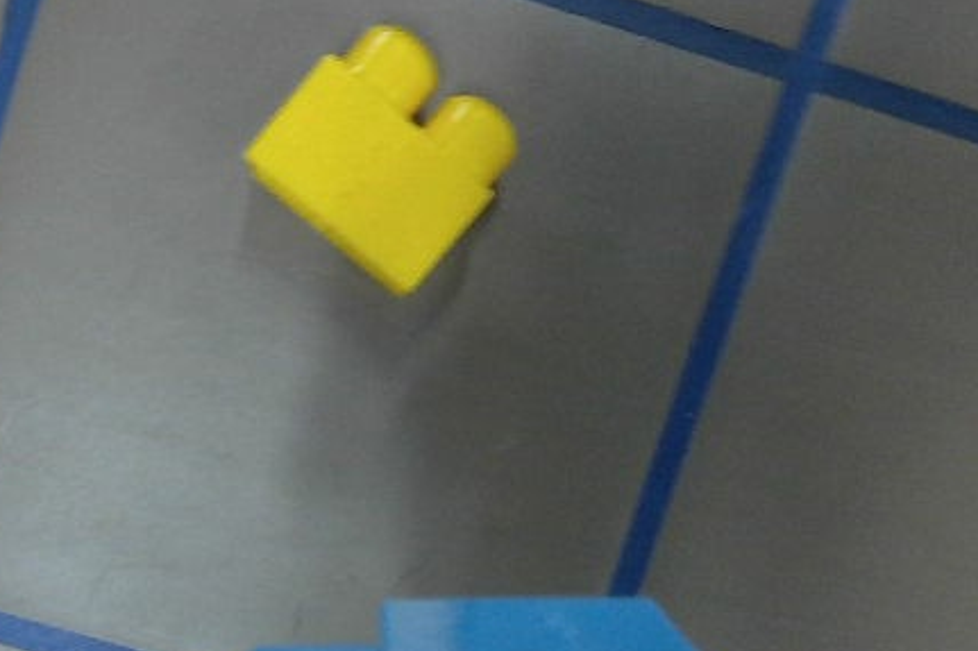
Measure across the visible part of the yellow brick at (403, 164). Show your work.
Actual span ≈ 6.3 cm
Opposite edges: (301, 79), (472, 222)
Span in pixels = √((472 - 301)² + (222 - 79)²) = 223 px
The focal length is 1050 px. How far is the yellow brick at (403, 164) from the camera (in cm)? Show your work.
Depth = focal length · actual span / span in pixels = 1050 · 6.3 / 223 = 29.7 cm
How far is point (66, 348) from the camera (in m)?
0.335
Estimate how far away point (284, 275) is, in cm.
33.5
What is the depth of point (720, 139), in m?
0.335
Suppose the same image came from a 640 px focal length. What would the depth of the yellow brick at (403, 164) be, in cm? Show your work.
Depth = focal length · actual span / span in pixels = 640 · 6.3 / 223 = 18.1 cm
